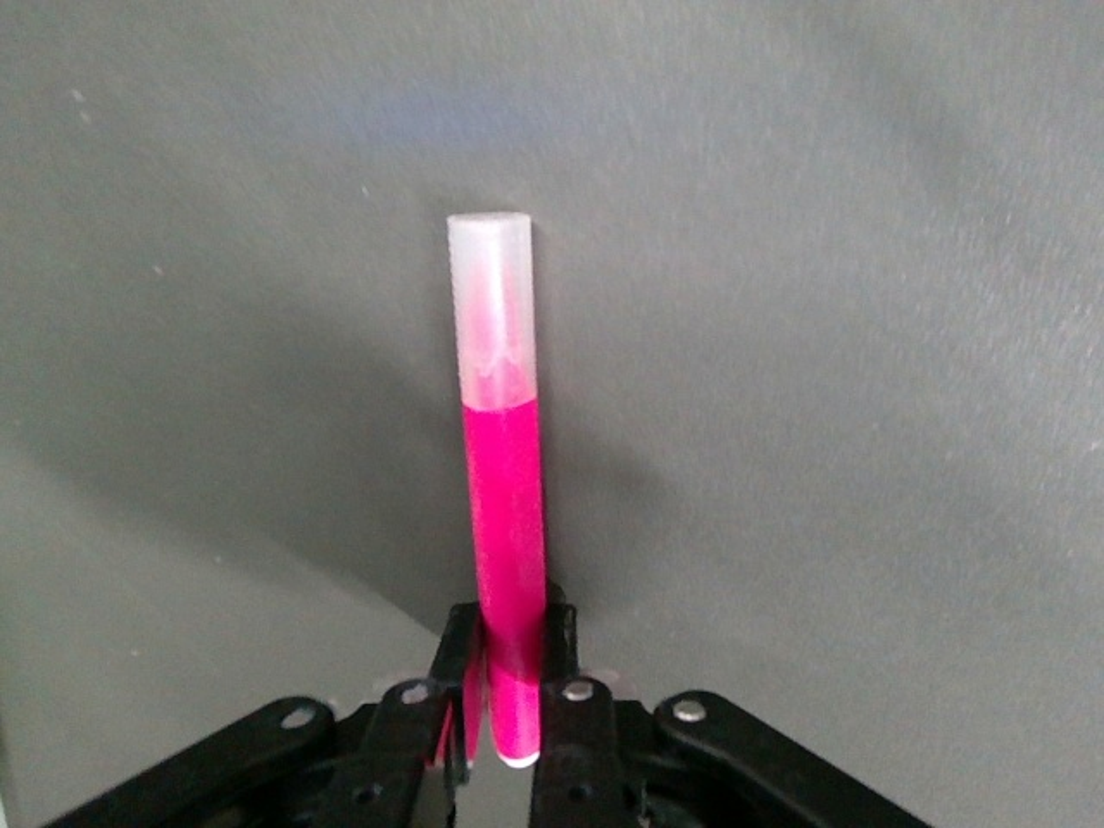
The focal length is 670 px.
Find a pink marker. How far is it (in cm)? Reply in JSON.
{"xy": [502, 537], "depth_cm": 13.4}
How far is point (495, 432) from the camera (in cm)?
12.6
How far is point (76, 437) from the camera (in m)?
0.164
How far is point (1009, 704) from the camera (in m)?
0.155
